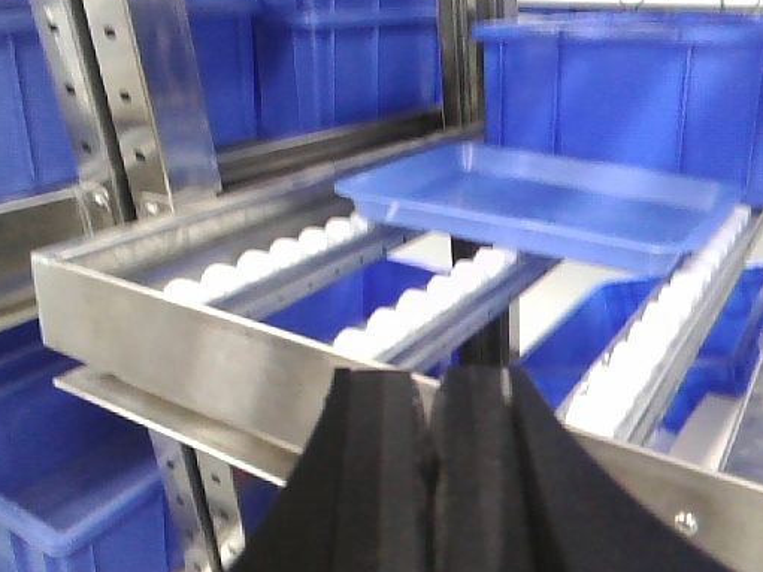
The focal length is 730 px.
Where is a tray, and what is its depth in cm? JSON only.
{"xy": [608, 214], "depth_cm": 67.1}
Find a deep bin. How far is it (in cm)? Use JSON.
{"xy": [724, 105], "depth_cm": 70.8}
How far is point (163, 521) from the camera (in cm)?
85.2
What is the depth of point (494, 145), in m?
0.85
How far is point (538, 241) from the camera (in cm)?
57.8
